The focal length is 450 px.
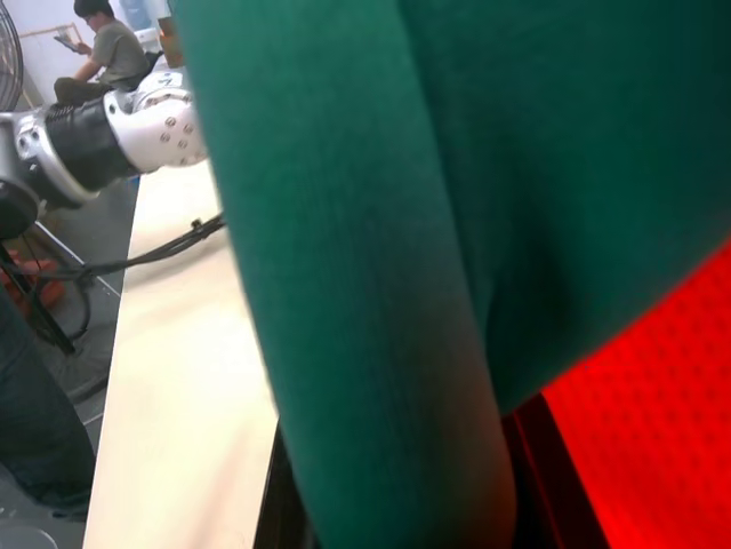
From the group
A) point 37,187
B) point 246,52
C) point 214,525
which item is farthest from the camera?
point 37,187

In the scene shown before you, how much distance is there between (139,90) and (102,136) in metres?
0.041

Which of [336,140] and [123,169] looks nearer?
[336,140]

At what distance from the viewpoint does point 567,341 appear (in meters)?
0.070

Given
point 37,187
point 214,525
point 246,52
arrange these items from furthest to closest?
point 37,187 → point 214,525 → point 246,52

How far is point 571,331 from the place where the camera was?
0.229 feet

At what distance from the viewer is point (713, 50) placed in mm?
60

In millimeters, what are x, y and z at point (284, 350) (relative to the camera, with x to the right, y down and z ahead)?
(-10, 10, 58)

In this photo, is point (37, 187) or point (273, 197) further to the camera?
point (37, 187)

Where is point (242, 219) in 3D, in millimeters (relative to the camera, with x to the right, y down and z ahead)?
(-15, -7, 56)

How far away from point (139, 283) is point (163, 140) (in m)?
0.123

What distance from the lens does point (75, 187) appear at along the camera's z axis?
0.305 meters

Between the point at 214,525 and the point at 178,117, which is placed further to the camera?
the point at 178,117

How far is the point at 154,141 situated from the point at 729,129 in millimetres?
315

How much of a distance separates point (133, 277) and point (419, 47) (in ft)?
1.224

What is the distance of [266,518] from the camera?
2.59 inches

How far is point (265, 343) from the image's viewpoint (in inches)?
2.40

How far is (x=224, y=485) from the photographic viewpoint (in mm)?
208

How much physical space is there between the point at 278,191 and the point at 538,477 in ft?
0.183

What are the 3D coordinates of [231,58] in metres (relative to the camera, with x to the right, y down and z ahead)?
(-0.015, -0.025, 0.052)

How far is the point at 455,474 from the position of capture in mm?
61

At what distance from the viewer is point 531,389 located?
7.2cm
